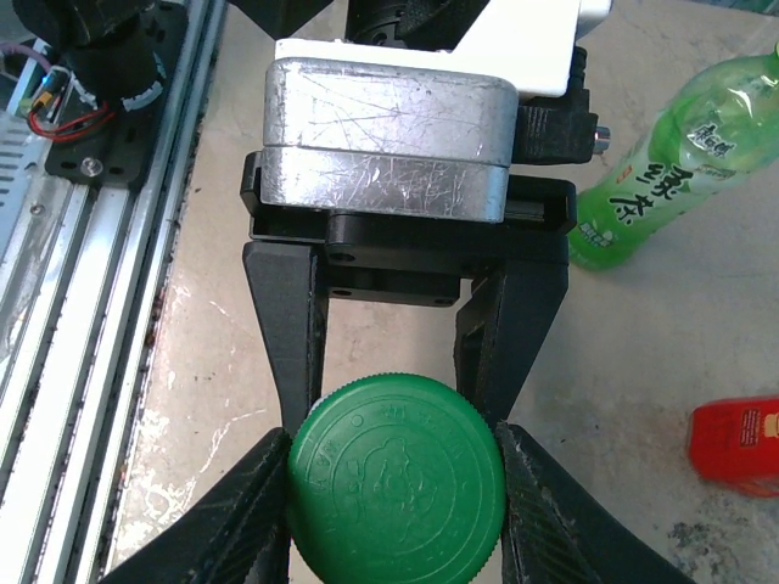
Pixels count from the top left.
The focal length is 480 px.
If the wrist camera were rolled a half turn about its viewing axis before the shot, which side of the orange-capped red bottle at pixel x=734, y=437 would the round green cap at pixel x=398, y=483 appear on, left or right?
right
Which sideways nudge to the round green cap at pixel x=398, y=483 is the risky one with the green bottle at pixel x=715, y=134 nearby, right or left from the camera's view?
right
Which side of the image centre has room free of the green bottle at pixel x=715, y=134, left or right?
left
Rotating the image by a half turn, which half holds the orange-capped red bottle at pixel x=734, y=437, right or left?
left
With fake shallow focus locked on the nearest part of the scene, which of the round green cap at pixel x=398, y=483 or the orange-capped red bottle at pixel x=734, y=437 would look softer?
the orange-capped red bottle
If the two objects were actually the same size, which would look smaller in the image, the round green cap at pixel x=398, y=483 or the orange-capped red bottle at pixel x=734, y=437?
the orange-capped red bottle
